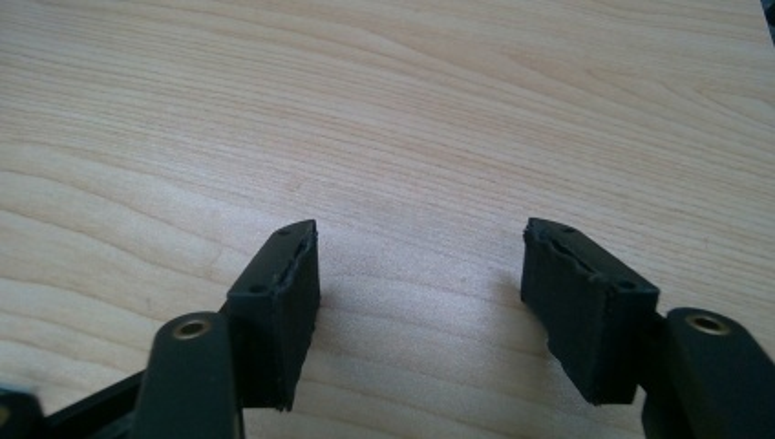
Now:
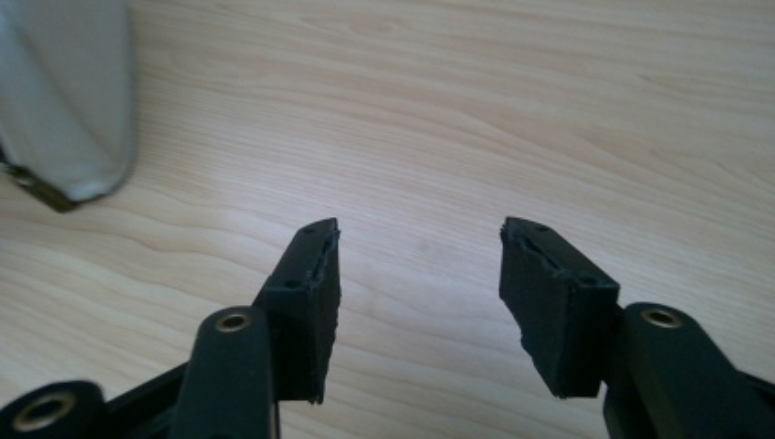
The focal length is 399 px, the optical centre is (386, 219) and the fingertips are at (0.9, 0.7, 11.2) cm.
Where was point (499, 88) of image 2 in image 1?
[408, 4]
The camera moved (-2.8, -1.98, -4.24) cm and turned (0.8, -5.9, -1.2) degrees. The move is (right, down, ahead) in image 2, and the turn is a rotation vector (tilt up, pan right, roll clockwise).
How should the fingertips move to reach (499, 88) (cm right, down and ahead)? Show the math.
Same point in image 1: (408, 4)
Lens distortion: small
With the camera's turn undone = (408, 4) rotated by (-0.8, 5.9, 1.2) degrees = (454, 10)
Shift in y = 10 − 88 = -78 px
Pixels from centre = 10 − 219 = -209 px
Depth = (focal length × move down − pixels from centre × move ahead) ÷ shift = (399 × (-1.98) − (-209) × (-4.24)) ÷ (-78) = (-790.02 − 886.16) ÷ (-78) = -1676.18 ÷ (-78) = 21.5 cm
Right of the camera = (x − centre x) × depth ÷ focal length = (499 − 386) × 21.5 ÷ 399 = 6.1 cm
Down from the camera = (y − centre y) × depth ÷ focal length = (88 − 219) × 21.5 ÷ 399 = -7.1 cm
Offset = (right, down, depth) − fingertips = (6.1, -7.1, 21.5) − (0.9, 0.7, 11.2) = (5.2, -7.8, 10.3) cm
Is that point where the fingertips would close? no
